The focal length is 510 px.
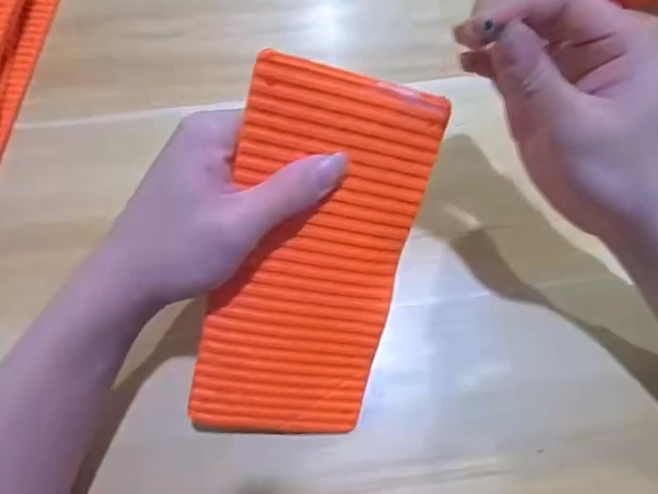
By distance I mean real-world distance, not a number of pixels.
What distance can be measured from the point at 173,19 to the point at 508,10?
342mm

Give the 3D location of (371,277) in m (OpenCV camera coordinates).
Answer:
(0.024, 0.017, 0.281)

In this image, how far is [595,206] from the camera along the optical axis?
245 mm

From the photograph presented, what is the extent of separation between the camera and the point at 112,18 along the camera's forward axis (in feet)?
1.380

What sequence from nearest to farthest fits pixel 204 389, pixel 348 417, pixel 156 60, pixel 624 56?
pixel 624 56 < pixel 204 389 < pixel 348 417 < pixel 156 60

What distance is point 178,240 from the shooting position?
0.218 metres

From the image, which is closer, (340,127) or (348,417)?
(340,127)

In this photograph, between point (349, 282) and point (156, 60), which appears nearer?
point (349, 282)

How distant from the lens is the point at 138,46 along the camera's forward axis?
17.33 inches

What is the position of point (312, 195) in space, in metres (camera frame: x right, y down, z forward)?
(-0.008, -0.025, 0.242)

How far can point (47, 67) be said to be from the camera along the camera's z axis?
1.294 ft

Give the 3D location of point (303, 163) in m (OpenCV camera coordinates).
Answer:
(-0.012, -0.039, 0.238)

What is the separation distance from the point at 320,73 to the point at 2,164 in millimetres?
271

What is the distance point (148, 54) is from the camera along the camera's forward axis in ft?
1.469

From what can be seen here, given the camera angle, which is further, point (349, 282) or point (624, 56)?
point (349, 282)

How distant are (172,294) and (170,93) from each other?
0.950 feet

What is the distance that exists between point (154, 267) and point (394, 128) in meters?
0.132

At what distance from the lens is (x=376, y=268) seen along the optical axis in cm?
28.1

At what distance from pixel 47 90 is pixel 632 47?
395 mm

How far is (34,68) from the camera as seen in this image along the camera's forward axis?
15.32 inches

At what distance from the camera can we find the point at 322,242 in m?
0.265

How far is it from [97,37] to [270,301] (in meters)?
0.296

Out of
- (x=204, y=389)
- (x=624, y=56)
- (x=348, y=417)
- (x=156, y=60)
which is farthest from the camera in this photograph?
(x=156, y=60)
